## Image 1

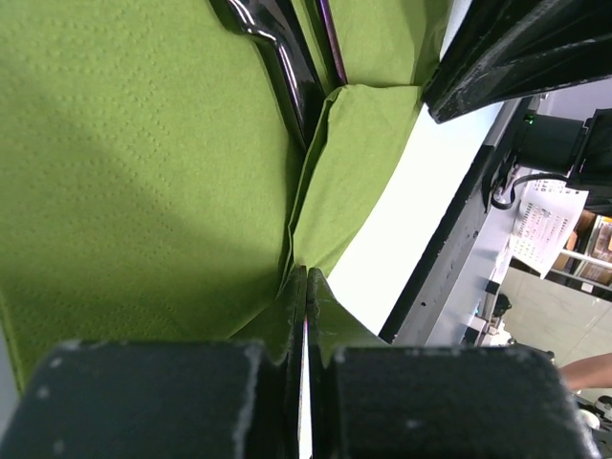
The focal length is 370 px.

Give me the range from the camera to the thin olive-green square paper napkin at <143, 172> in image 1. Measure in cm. 8.3
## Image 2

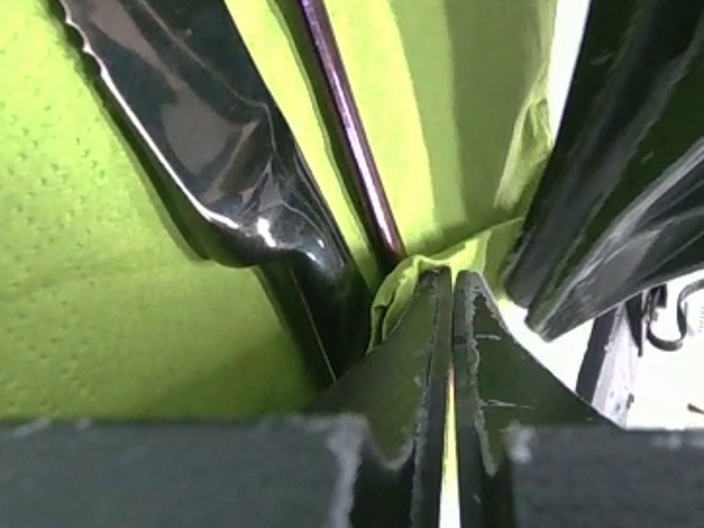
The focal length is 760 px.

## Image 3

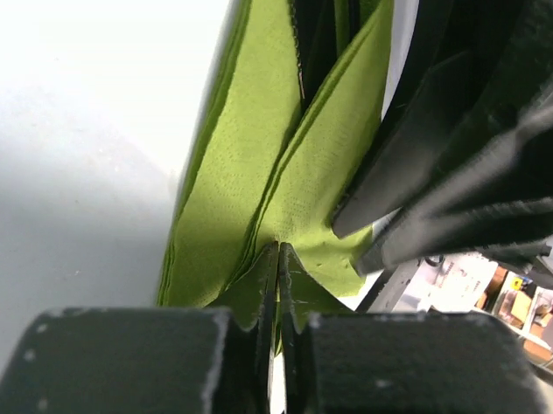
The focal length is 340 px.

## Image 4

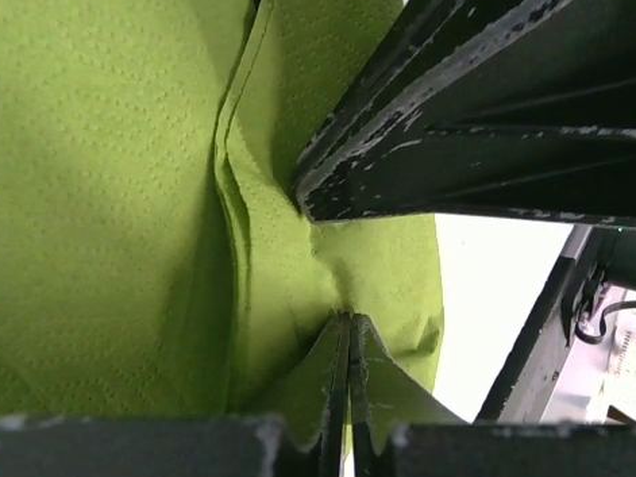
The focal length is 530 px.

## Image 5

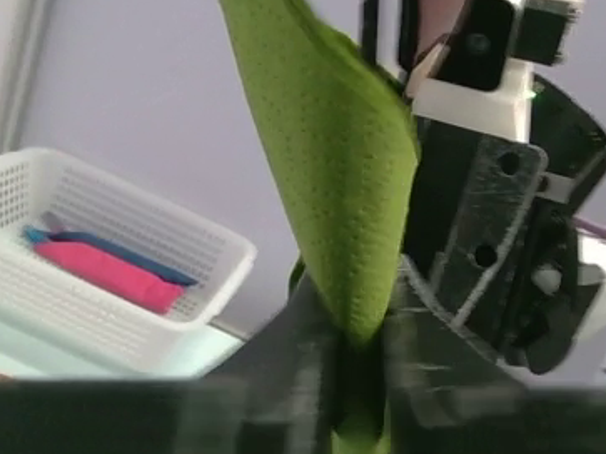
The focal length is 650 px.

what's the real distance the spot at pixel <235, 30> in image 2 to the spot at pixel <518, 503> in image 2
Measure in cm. 7.2
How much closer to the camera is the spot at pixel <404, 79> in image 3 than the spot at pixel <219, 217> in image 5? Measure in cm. 79.0
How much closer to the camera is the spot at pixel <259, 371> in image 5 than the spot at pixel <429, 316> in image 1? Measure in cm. 30.9
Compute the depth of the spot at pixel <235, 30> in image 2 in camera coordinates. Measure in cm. 9.1
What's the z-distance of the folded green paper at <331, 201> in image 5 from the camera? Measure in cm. 9.4
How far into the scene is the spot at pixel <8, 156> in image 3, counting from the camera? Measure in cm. 6.4
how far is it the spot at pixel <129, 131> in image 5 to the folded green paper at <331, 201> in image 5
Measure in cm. 87.6
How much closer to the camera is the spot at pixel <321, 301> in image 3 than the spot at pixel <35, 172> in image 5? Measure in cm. 85.5
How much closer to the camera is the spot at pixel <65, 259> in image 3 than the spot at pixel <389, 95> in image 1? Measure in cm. 7.0
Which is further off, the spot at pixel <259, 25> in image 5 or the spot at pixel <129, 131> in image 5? spot at pixel <129, 131> in image 5
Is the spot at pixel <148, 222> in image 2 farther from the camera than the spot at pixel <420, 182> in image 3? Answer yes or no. no
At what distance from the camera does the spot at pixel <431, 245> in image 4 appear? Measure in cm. 17.1
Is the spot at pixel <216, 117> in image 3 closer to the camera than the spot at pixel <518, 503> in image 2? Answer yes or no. no
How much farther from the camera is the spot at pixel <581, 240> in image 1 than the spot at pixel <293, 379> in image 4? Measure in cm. 380.5
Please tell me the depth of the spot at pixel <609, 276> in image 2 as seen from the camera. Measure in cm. 17.1
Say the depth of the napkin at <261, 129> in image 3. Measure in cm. 11.5
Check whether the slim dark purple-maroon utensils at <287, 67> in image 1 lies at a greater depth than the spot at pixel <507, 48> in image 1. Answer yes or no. no
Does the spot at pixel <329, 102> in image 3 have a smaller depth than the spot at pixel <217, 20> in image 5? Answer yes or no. yes
